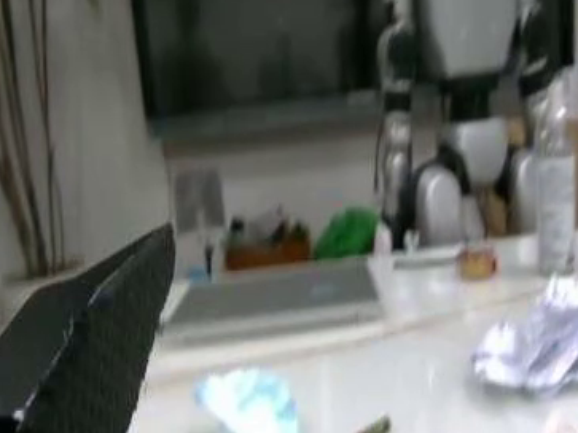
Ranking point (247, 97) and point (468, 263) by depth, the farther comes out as point (247, 97).
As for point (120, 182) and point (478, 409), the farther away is point (120, 182).
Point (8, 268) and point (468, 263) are 2.6 metres apart.
